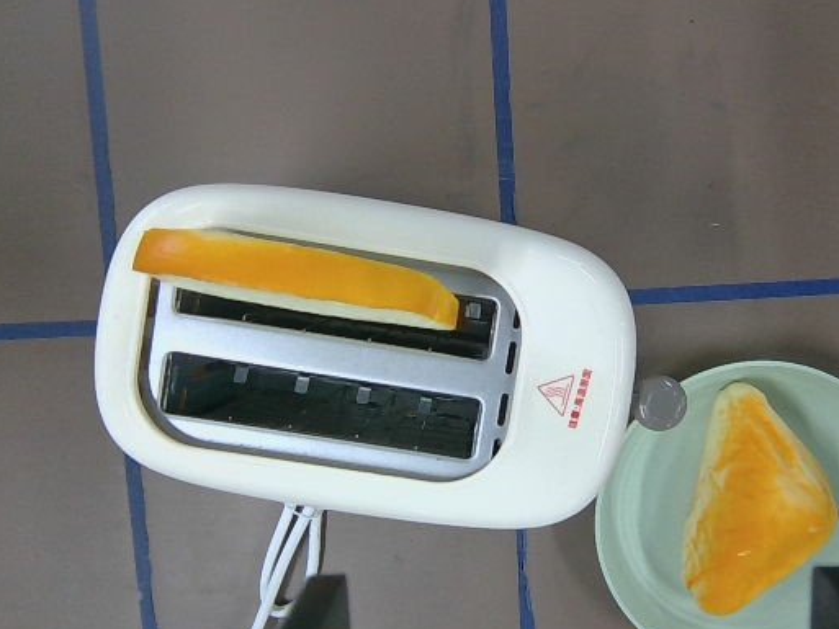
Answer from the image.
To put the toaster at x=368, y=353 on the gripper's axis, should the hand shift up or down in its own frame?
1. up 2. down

1.

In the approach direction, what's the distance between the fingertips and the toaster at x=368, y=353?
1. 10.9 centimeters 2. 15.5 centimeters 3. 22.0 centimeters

2.

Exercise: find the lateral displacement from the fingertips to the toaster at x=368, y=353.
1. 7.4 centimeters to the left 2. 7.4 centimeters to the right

1.

